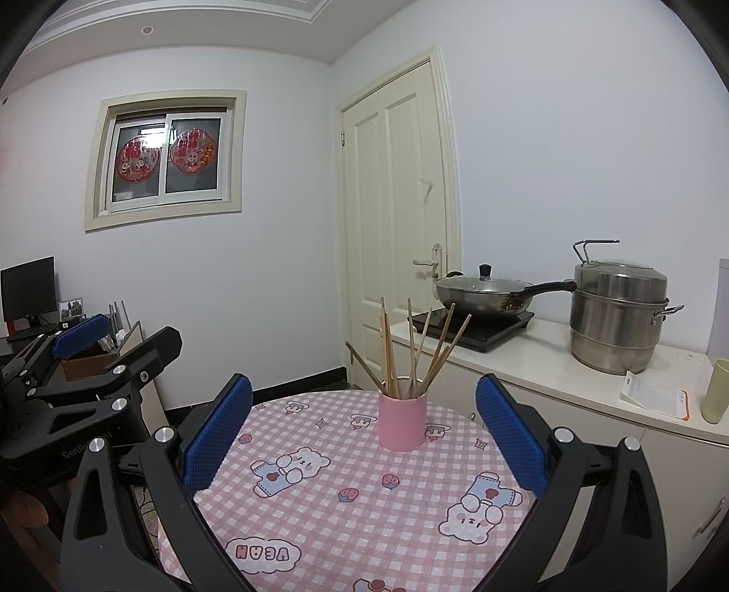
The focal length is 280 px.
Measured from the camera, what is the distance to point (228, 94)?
1.32 metres

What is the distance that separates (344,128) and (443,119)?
2.921 feet

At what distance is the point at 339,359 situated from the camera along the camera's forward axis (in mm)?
2091

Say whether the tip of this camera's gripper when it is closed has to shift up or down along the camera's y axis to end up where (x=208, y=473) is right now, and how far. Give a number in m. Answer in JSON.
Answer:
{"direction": "down", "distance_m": 0.022}

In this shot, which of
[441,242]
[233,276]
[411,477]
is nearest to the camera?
[411,477]

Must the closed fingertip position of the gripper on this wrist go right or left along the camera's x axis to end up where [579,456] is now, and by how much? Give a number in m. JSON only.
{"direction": "right", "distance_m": 0.062}

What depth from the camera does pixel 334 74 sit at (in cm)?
170.2

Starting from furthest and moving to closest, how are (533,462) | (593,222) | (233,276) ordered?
1. (233,276)
2. (593,222)
3. (533,462)

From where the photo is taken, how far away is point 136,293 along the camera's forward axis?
124.1cm

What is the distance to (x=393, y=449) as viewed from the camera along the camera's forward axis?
1.387 ft

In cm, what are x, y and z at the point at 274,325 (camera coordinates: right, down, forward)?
(-57.4, 18.7, 177.2)

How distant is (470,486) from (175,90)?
7.238 ft

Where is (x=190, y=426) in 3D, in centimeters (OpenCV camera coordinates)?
(-5.7, 4.3, 7.4)

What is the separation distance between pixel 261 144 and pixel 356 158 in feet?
2.07

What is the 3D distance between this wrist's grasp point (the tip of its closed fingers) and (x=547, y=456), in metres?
0.09

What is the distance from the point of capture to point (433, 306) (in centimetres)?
133.0

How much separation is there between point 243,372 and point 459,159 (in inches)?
68.12

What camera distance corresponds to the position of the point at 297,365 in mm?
1903

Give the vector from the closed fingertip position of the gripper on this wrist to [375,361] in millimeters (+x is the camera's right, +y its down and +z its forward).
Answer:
(84, 379, 1664)

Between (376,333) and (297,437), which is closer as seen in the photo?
(297,437)

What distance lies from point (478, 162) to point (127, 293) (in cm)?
192.5

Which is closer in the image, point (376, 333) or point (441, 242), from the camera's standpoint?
point (441, 242)

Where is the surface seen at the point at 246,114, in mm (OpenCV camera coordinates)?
(-755, -1195, 1439)

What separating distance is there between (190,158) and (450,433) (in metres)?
1.92

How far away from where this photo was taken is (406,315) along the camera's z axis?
1505mm

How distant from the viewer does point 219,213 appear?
148.2 centimetres

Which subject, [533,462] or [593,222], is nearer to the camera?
[533,462]
